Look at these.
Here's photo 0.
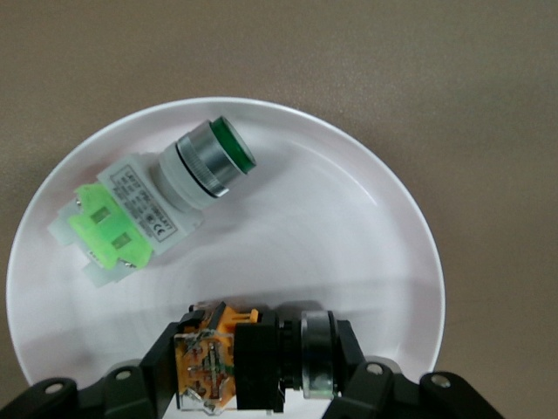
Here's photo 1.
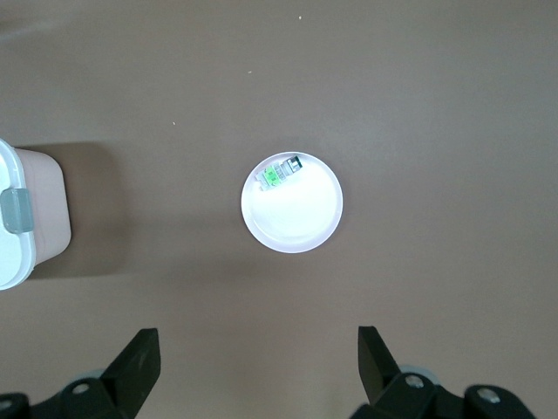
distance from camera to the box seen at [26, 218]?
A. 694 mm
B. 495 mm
B.
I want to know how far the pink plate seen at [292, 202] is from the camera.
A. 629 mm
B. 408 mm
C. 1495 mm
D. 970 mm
A.
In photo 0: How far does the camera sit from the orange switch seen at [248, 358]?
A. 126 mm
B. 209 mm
A.
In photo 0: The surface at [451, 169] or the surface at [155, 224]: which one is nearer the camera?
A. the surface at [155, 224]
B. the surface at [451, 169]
A.
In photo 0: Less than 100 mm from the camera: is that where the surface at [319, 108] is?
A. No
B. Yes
A.
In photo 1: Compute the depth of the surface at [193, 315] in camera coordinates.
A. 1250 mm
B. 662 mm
B.
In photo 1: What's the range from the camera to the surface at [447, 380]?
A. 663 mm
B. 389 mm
A.
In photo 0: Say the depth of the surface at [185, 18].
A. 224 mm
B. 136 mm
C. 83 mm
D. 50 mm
B.
